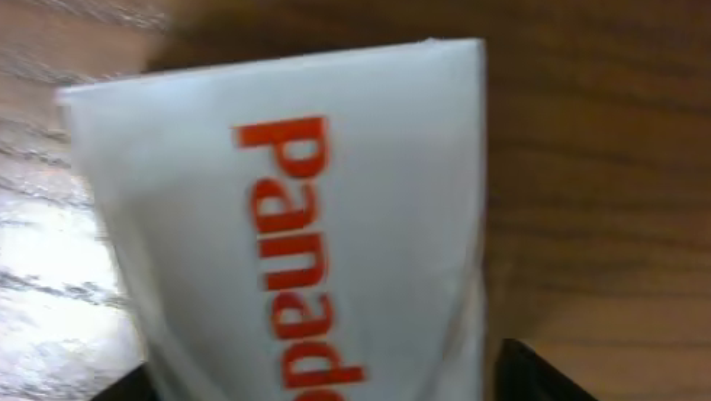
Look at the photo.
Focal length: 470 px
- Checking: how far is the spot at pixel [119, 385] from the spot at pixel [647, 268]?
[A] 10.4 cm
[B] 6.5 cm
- A
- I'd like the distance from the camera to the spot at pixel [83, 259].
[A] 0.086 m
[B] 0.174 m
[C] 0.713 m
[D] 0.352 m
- A
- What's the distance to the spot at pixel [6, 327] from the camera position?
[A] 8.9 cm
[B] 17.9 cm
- A
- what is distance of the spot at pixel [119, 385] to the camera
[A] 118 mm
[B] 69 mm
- B
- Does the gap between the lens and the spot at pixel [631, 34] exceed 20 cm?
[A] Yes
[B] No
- B
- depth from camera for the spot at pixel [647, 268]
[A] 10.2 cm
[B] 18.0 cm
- A
